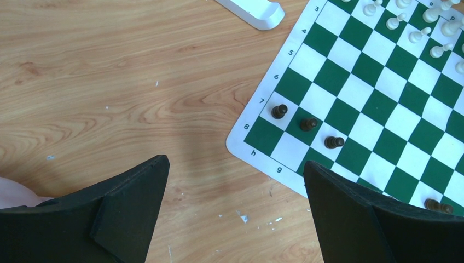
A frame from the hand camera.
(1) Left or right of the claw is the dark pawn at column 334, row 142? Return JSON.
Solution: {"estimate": "right"}
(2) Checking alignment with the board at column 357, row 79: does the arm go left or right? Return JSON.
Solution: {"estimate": "right"}
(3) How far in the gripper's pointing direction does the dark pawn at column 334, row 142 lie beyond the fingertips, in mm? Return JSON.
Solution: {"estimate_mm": 92}
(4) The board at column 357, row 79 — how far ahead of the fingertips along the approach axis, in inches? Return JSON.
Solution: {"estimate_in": 6.9}
